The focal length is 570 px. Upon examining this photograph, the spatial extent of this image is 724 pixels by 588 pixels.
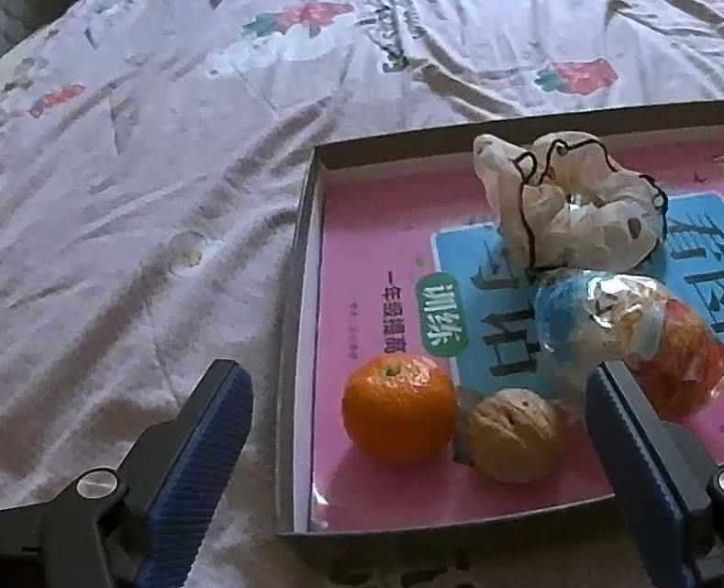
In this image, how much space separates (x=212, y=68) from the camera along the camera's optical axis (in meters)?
0.472

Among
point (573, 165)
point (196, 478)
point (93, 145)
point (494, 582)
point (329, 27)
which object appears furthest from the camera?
point (329, 27)

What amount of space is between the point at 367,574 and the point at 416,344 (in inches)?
4.00

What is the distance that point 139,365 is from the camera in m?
0.253

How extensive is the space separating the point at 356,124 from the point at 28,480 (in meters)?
0.302

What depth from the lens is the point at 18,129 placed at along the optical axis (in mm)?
458

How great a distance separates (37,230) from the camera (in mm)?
341

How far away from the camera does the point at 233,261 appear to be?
29.6 cm

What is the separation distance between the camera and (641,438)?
87 mm

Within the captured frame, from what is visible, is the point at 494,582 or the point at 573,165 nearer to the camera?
the point at 494,582

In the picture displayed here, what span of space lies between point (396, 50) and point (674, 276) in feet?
1.033

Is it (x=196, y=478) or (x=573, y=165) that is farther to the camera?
(x=573, y=165)

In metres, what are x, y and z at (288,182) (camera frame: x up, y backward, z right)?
(0.067, -0.340, -0.046)

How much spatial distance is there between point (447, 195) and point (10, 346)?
26.0cm

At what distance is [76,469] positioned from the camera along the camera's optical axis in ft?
0.719

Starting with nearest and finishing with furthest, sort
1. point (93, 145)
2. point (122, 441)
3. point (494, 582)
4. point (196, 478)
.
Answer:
1. point (196, 478)
2. point (494, 582)
3. point (122, 441)
4. point (93, 145)

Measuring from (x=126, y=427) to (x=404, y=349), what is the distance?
128 mm

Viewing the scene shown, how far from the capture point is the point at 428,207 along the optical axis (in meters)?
0.306

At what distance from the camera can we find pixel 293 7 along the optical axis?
0.556 meters

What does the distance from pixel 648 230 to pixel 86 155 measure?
395 mm

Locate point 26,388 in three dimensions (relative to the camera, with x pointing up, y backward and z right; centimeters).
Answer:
(-5.2, -24.7, -16.9)

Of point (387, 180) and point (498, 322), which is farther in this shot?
point (387, 180)

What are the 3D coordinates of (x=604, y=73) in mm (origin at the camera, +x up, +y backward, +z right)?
(171, -392, 190)
